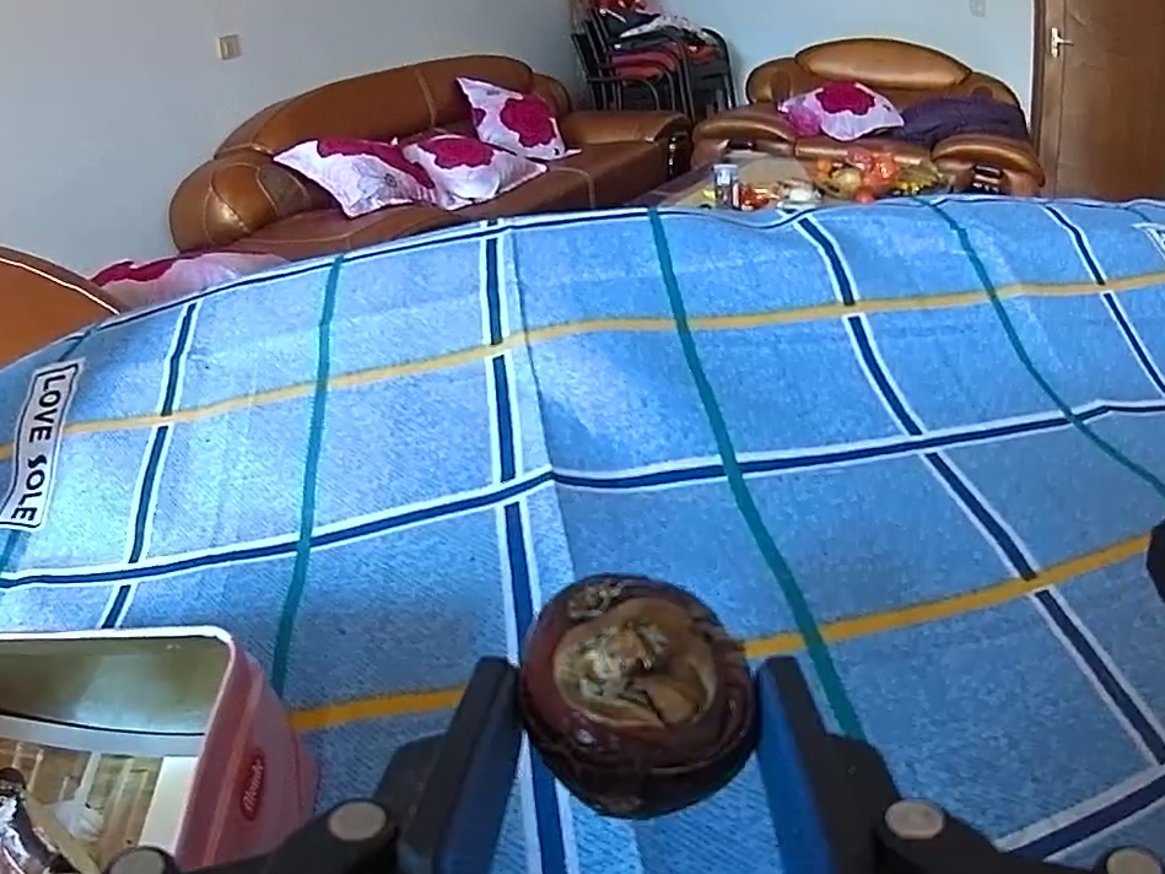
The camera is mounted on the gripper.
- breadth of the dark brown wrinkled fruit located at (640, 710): 35 mm
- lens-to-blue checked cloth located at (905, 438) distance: 275 mm
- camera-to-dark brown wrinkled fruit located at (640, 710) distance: 106 mm
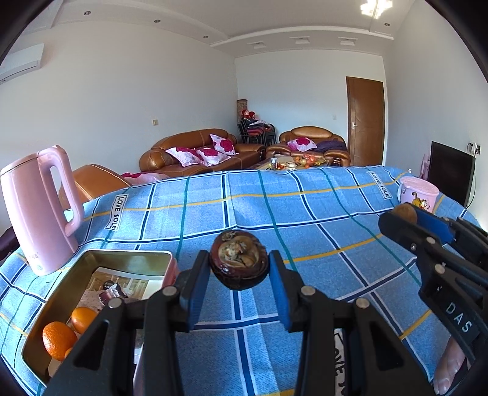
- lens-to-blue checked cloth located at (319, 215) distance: 323 mm
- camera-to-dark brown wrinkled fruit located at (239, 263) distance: 106 mm
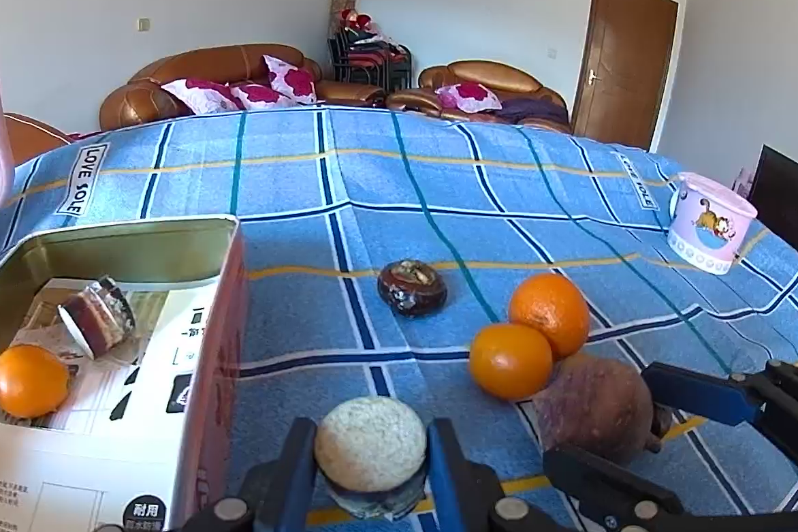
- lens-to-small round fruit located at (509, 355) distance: 175 mm
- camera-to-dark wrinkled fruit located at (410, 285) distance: 226 mm
